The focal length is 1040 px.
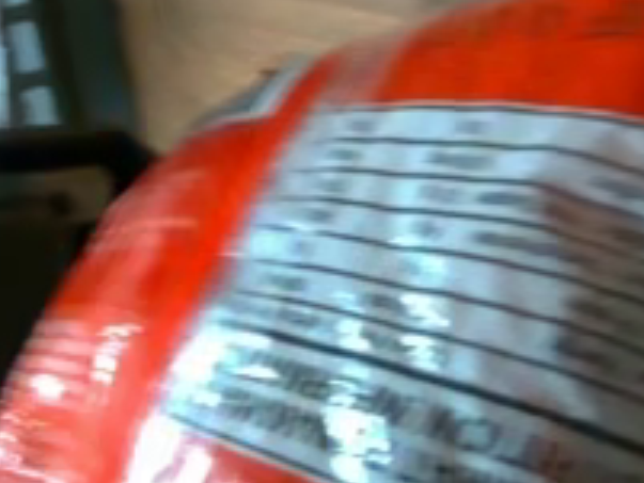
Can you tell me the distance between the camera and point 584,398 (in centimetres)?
7.5

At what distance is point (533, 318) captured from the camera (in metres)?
0.077

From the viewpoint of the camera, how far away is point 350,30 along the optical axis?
0.306 m

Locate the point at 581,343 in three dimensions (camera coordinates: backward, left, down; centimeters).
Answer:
(-7.6, -1.9, 0.7)

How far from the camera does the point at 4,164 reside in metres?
0.174

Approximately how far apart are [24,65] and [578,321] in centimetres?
52.5

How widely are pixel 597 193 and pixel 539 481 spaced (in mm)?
22

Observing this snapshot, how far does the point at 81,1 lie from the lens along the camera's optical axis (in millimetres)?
558

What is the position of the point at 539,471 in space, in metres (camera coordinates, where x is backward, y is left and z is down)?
(-0.074, -0.015, 0.016)

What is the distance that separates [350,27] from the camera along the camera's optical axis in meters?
0.305

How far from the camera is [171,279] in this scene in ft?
0.323

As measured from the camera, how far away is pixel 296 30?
34.5 cm

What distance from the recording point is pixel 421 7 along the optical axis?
10.41 inches

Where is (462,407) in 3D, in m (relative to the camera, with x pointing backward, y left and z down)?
(-0.077, -0.010, 0.012)
